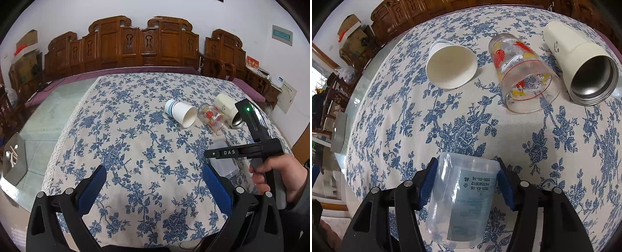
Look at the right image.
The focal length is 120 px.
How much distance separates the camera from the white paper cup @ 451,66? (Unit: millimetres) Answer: Looks like 148 mm.
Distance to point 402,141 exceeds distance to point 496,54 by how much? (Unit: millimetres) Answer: 59 mm farther.
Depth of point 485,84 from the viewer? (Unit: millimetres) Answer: 162 mm.
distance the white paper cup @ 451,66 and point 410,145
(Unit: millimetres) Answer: It's about 131 mm.
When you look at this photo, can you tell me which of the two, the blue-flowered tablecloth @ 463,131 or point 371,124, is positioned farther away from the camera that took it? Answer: Probably point 371,124.
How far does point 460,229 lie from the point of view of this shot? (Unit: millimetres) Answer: 74 mm, roughly.
